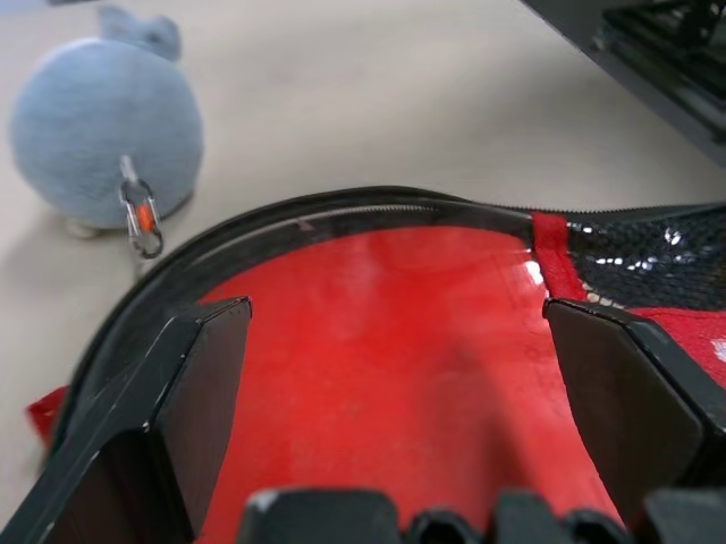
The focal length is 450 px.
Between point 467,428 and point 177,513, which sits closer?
point 177,513

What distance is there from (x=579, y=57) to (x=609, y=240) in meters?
0.220

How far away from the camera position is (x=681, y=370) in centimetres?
6.6

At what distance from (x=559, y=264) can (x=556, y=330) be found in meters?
0.059

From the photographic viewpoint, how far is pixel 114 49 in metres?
0.188

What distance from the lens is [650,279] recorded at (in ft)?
0.473

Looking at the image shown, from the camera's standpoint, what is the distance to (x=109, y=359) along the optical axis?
13.3cm

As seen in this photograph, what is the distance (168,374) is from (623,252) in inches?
5.73

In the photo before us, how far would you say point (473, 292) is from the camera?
152mm

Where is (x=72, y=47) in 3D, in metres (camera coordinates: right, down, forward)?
(-0.121, -0.096, 0.185)

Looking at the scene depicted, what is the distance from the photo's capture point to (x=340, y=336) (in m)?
0.146

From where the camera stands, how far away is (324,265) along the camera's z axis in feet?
0.560

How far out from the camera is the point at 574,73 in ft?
0.953

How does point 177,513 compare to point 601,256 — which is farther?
point 601,256

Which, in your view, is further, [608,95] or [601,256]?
[608,95]

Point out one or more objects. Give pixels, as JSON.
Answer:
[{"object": "case", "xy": [376, 294]}]

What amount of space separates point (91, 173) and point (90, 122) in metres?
0.021

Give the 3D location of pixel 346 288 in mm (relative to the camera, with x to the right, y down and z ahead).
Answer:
(-6, 5, 162)
